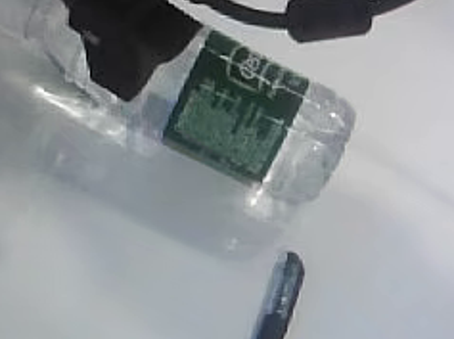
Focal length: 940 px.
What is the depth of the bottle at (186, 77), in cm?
47.0
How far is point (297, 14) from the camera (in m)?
0.355
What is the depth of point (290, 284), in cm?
47.5
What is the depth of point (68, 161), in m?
0.461
